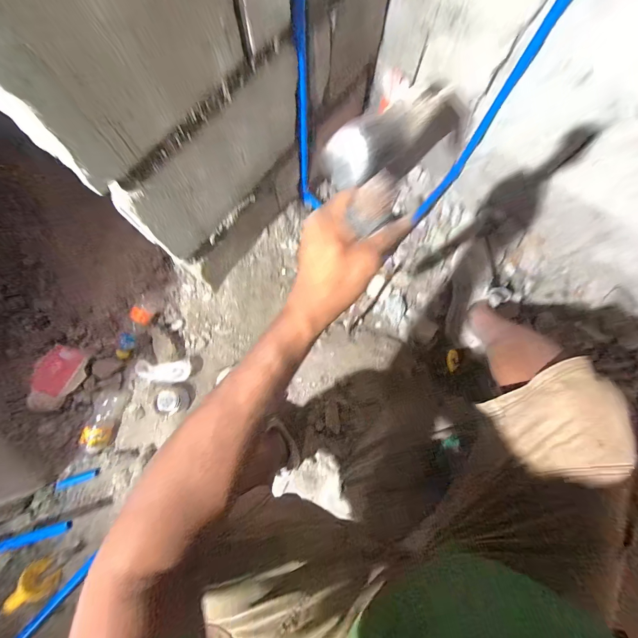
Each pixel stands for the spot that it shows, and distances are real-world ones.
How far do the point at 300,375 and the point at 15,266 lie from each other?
2.690 ft

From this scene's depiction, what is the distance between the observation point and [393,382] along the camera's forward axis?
0.757 meters

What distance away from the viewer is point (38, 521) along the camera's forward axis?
70.6 centimetres

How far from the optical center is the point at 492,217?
878 millimetres

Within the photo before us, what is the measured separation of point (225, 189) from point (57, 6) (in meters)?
0.313

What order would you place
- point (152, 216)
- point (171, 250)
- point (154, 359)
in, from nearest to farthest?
point (152, 216) → point (171, 250) → point (154, 359)

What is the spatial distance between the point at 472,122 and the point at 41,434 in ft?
4.304

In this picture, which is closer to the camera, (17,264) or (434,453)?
(434,453)

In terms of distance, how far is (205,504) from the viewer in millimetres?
219

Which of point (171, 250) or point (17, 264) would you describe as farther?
point (17, 264)

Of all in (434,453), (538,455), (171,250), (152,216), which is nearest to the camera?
(538,455)

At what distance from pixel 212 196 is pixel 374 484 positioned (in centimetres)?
71.4

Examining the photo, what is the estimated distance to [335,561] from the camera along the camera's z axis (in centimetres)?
39.4

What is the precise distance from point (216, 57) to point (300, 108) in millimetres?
251

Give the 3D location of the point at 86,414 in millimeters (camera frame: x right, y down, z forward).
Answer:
(-609, 250, 778)

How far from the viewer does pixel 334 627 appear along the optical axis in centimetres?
33.5

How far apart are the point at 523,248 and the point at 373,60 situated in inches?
26.04

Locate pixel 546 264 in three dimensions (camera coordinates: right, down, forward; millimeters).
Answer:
(692, -166, 902)

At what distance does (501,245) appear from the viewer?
0.893 metres

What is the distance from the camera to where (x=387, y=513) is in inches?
26.71

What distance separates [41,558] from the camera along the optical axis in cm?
71.3

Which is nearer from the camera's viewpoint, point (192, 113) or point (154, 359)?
point (192, 113)

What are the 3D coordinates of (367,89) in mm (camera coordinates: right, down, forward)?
(131, -623, 804)
